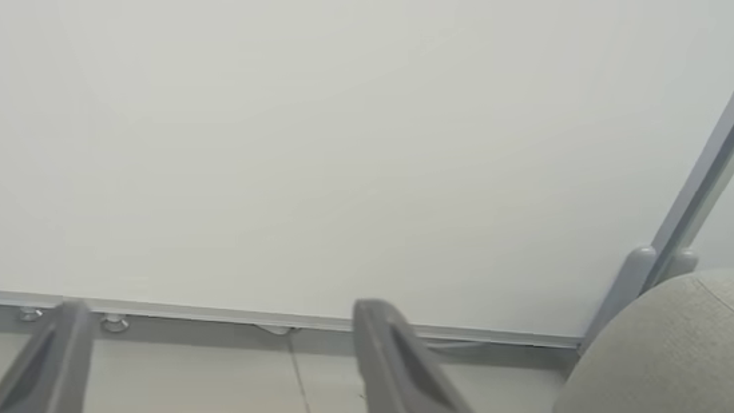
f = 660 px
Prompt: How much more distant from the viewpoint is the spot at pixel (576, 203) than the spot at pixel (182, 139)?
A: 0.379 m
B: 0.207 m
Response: B

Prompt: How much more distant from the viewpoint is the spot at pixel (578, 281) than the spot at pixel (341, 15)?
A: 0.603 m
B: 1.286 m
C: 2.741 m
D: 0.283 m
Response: D

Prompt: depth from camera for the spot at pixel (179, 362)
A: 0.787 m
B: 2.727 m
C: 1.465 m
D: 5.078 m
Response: A

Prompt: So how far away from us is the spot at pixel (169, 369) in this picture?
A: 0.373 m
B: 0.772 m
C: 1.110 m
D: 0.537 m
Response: B

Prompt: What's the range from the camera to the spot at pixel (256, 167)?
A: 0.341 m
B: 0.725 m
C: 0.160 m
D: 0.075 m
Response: B

